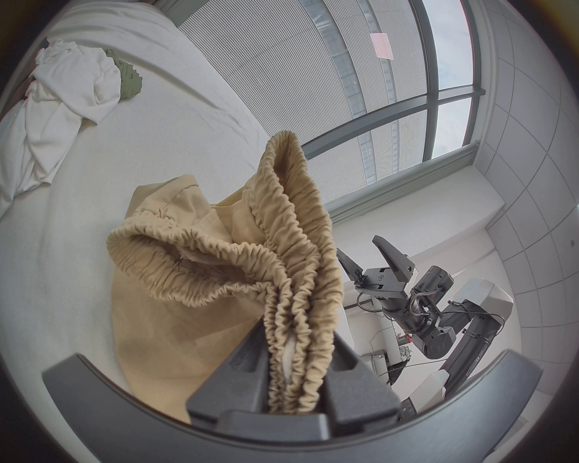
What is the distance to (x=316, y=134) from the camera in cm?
124.1

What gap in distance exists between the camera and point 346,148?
1.280m

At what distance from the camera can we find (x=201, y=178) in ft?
0.918

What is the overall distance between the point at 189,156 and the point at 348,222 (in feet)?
6.401

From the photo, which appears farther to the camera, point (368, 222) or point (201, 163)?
point (368, 222)

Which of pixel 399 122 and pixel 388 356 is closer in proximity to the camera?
pixel 399 122

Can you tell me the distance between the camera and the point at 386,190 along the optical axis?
1639 mm

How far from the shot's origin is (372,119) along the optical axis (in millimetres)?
1059

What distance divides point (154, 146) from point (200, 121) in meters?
0.200

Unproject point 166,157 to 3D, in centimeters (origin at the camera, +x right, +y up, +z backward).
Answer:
(-21.4, 13.0, -21.4)

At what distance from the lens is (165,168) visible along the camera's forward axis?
0.682ft

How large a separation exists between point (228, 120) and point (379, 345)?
282.8 cm

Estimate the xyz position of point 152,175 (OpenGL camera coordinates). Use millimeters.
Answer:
(-209, 87, -183)

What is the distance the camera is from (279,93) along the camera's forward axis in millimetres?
890

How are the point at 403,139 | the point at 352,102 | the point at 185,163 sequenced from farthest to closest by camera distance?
the point at 403,139
the point at 352,102
the point at 185,163

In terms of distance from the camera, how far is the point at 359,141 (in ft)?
4.047

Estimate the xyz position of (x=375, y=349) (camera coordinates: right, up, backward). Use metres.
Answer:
(1.247, -1.705, -1.734)

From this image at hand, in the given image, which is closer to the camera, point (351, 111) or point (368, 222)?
point (351, 111)

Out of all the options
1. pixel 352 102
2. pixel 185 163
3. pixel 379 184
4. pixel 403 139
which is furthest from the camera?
pixel 379 184

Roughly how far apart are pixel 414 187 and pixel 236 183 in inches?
86.05

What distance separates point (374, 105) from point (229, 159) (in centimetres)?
143.9

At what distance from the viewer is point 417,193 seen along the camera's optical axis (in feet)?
5.464

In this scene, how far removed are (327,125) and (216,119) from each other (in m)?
1.119
